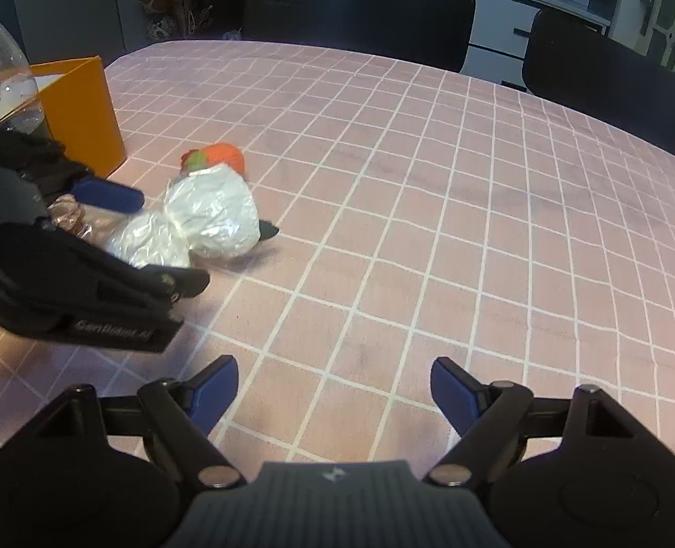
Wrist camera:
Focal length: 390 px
the point at (448, 112) further from lens than the point at (485, 239)
A: Yes
B: No

A

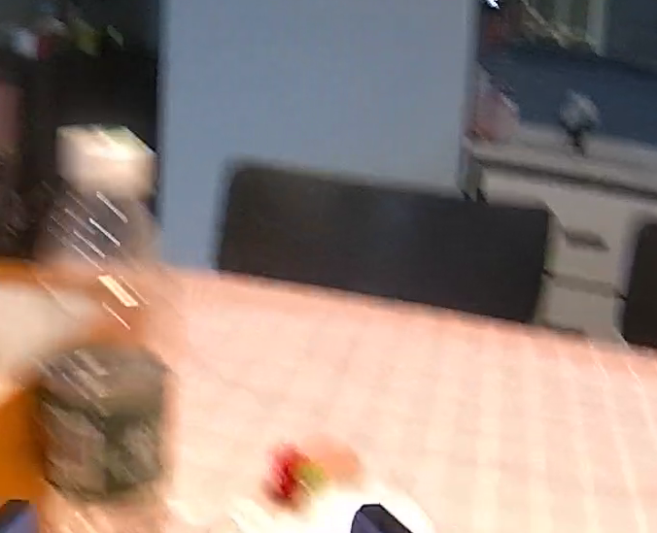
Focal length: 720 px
the point at (91, 475) further from lens than the point at (55, 121)
A: Yes
B: No

B

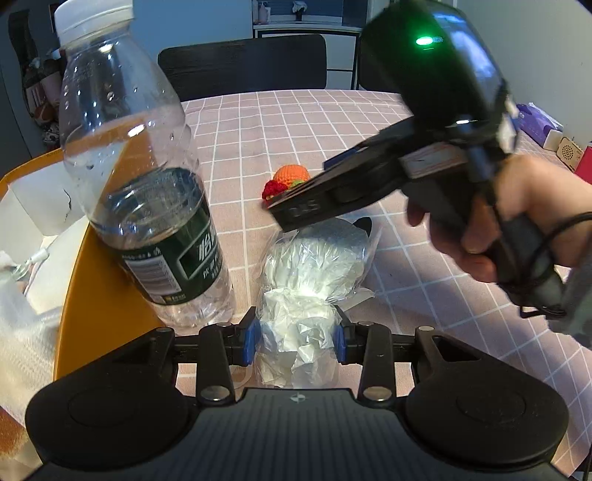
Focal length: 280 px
the point at (339, 137) further from lens than the point at (228, 50)
A: Yes
B: No

B

